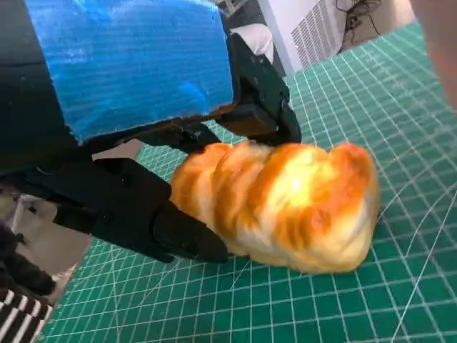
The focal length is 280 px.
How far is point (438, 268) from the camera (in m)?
0.11
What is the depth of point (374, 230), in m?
0.13
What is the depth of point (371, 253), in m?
0.12
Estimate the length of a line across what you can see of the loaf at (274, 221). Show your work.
Real size ~ 5.9 cm
Endpoints: (274, 265), (276, 147)
Apparent size = sqrt((276 - 274)**2 + (265 - 147)**2) = 118 px
